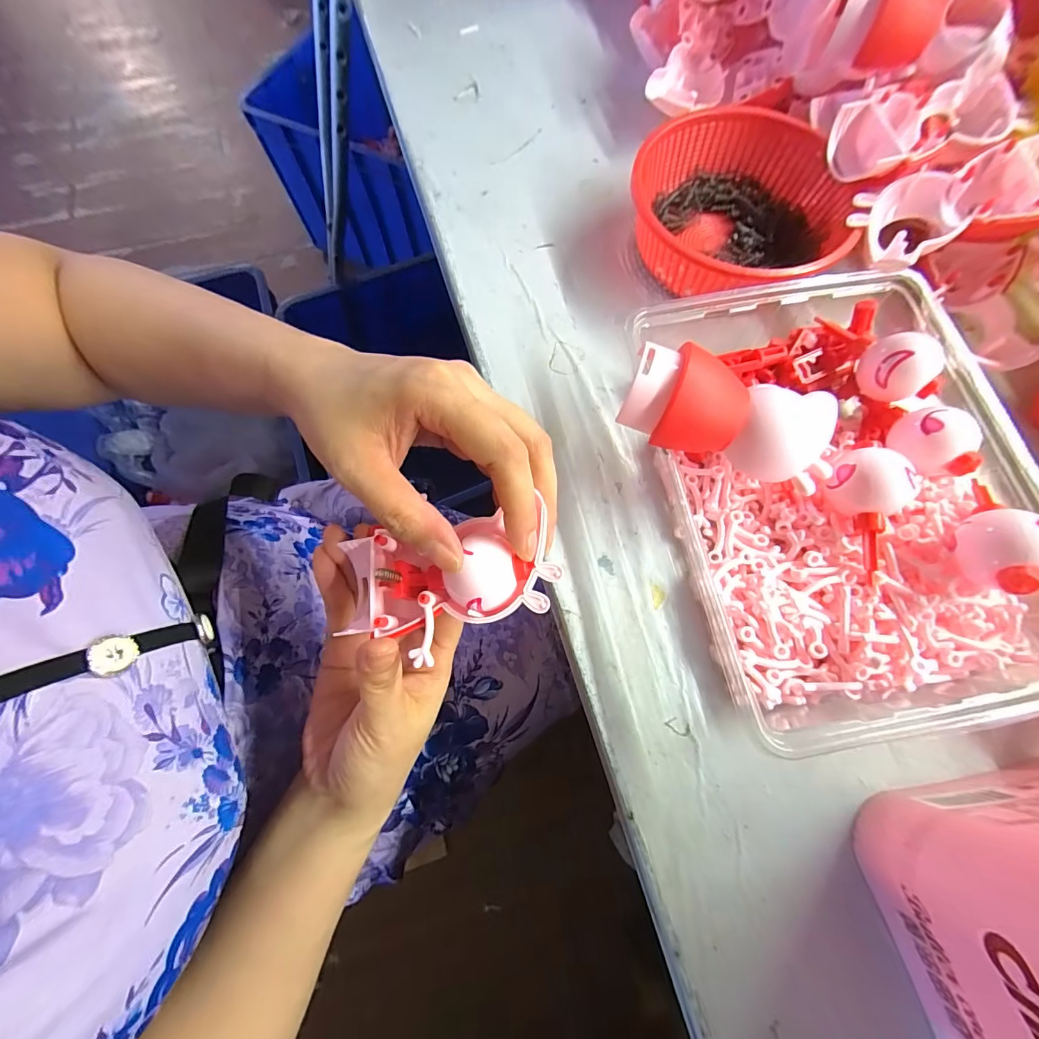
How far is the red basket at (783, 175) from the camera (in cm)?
28.4
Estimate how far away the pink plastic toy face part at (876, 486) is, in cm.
20.5
